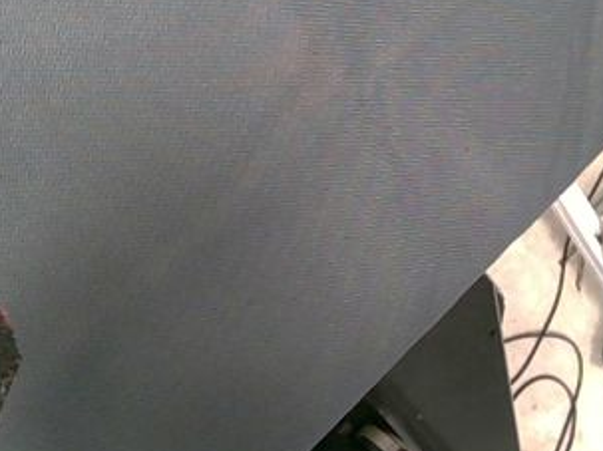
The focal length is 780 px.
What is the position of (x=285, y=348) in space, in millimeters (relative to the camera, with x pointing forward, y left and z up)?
(206, 4, -32)

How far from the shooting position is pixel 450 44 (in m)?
0.218

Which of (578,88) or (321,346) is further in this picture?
(578,88)

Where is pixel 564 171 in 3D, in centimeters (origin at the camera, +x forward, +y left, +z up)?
(23.7, -8.1, 1.7)

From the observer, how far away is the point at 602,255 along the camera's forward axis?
3.764 feet

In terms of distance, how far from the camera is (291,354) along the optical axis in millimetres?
207

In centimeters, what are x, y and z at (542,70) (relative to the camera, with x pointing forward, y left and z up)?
(23.1, -7.3, 4.7)

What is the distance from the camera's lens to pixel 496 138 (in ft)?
0.742

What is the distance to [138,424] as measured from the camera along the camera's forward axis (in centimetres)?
19.3

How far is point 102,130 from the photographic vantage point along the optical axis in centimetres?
18.3

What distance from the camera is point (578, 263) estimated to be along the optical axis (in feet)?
4.029

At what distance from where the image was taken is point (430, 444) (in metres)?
0.874

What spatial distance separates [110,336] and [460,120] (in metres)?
0.113

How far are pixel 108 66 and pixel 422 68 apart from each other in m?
0.086

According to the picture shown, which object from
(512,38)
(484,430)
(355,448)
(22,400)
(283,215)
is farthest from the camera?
(484,430)

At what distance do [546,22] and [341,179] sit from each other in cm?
8.4

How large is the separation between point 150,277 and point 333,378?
0.190 feet

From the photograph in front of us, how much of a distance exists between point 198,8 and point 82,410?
0.331 ft

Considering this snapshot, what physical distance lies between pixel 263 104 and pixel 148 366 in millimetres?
71

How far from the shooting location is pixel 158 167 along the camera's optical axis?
0.189m

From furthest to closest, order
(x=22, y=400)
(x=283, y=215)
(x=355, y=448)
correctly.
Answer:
(x=355, y=448)
(x=283, y=215)
(x=22, y=400)

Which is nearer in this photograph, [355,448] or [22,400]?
[22,400]

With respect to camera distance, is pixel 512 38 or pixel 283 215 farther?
pixel 512 38
